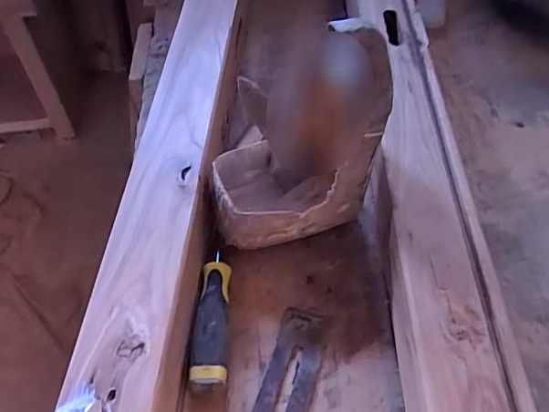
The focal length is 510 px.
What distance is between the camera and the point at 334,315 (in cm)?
50.5

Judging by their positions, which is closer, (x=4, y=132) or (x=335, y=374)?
(x=335, y=374)

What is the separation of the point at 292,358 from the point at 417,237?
0.520 ft

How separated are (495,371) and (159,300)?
26.7 centimetres

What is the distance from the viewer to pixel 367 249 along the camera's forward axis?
547 millimetres

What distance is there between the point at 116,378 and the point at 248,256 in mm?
194

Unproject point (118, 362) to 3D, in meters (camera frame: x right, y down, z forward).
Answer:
(-0.121, 0.121, 0.398)

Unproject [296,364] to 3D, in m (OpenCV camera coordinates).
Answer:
(0.020, 0.145, 0.469)

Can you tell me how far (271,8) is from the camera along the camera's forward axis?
785mm

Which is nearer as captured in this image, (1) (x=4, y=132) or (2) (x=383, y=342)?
(2) (x=383, y=342)

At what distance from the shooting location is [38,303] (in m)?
1.380

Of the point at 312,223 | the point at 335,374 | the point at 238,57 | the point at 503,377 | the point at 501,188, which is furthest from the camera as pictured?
the point at 238,57

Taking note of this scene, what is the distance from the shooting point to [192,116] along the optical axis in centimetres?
58.2

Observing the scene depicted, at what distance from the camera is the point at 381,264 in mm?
532

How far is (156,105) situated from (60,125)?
1.340 m

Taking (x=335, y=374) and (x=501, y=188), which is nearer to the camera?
(x=335, y=374)

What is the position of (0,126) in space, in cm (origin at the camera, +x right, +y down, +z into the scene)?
(-96.1, -28.0, 179.8)

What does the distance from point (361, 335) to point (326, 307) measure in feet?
0.146

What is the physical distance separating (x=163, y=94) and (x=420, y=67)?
0.302 meters

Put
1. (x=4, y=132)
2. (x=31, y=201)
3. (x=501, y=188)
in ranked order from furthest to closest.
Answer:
(x=4, y=132) → (x=31, y=201) → (x=501, y=188)

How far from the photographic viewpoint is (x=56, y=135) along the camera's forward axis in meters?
1.800

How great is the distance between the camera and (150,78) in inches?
30.59

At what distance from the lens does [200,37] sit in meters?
0.685
